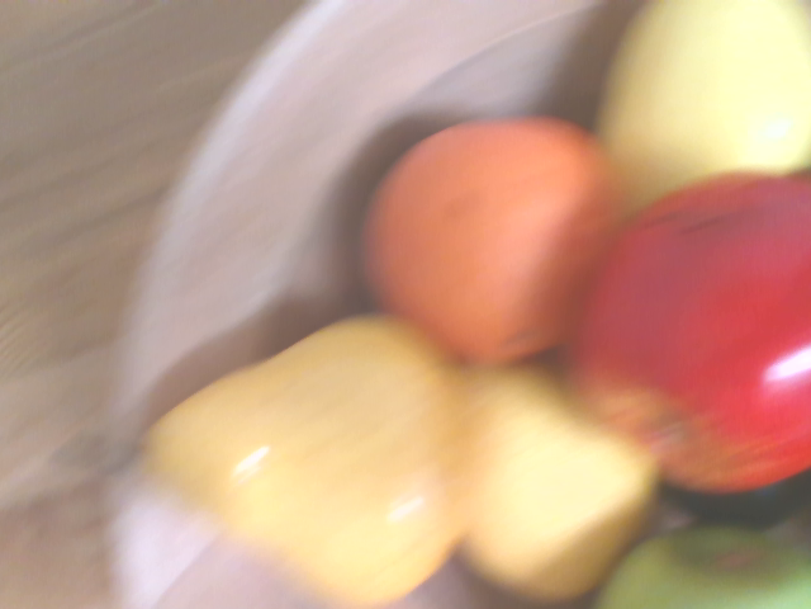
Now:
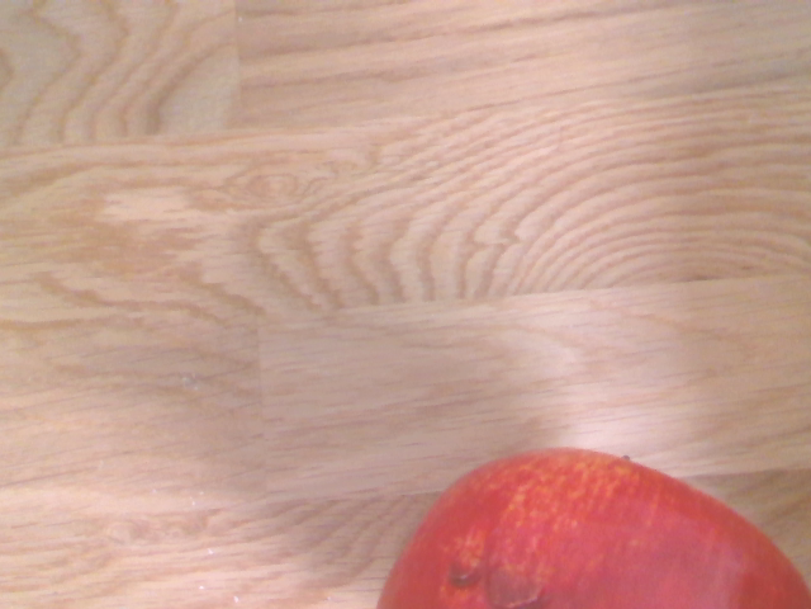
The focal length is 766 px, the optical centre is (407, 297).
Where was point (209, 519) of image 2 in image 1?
out of view
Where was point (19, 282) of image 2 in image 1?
out of view
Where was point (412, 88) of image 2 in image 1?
out of view
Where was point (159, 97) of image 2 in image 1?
out of view
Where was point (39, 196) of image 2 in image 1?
out of view
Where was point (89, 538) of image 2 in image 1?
out of view
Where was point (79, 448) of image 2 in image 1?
out of view
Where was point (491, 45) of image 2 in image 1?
out of view
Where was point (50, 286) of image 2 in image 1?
out of view
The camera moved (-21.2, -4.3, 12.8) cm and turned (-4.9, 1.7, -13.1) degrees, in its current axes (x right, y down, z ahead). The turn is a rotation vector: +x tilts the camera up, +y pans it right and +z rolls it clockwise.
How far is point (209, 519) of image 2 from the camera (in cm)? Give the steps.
Same point in image 1: out of view, so can't triangulate
Estimated depth ≈ 19.0 cm
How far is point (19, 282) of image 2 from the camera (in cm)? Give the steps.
Same point in image 1: out of view, so can't triangulate
Estimated depth ≈ 19.3 cm
